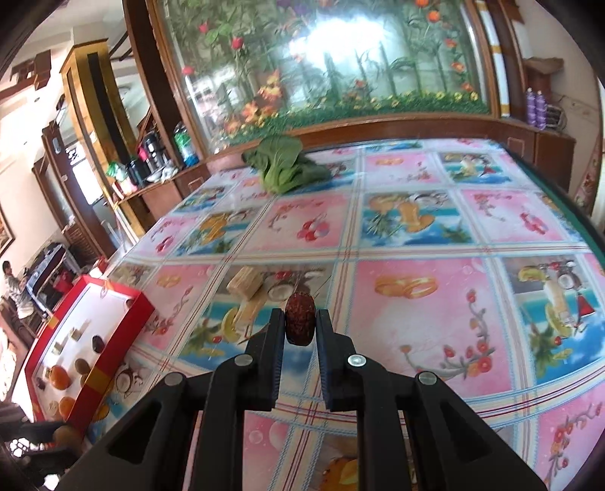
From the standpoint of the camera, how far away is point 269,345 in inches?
3.54

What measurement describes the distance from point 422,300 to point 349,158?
359mm

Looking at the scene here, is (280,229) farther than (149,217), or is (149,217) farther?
(149,217)

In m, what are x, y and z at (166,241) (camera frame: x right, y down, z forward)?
(-0.257, -0.027, 0.396)

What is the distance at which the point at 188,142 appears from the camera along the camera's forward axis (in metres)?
1.251

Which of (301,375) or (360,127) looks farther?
(360,127)

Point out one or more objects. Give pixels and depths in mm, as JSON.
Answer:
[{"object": "dark red jujube", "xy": [300, 319], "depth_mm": 116}, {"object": "box", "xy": [113, 340], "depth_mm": 179}]

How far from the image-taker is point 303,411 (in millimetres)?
123

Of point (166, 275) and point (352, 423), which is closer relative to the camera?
point (352, 423)

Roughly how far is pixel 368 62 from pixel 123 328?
137.9 cm

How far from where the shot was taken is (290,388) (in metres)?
0.139

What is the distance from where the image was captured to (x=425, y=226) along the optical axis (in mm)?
228

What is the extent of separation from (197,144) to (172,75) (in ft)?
1.801

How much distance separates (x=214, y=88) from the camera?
1078 millimetres

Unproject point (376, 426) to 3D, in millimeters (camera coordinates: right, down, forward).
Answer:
(21, 47, 49)

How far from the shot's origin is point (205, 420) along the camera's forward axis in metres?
0.050

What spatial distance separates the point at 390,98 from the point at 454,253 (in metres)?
1.155

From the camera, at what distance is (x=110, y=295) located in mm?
281
